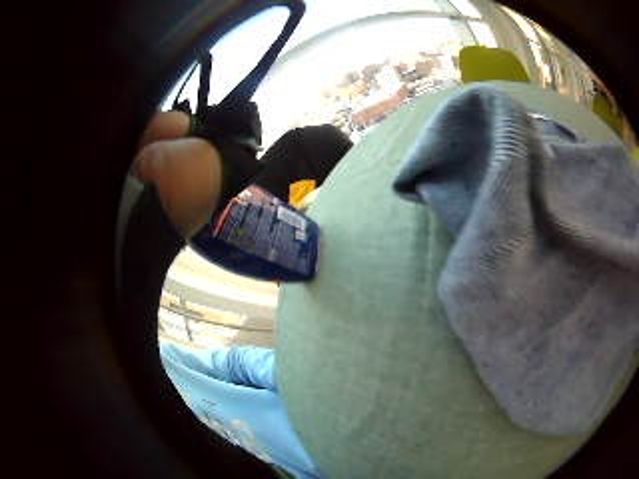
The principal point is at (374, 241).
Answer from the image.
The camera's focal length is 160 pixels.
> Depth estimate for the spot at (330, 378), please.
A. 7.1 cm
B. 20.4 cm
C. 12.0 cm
C. 12.0 cm
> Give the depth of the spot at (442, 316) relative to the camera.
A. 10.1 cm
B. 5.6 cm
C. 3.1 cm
A. 10.1 cm
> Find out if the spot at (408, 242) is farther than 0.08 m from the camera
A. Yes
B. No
A. Yes
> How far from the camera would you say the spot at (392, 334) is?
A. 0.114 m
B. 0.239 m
A. 0.114 m
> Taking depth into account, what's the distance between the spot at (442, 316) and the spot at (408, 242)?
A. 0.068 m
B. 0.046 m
A. 0.068 m
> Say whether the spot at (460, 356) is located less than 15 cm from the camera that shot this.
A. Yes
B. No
A. Yes
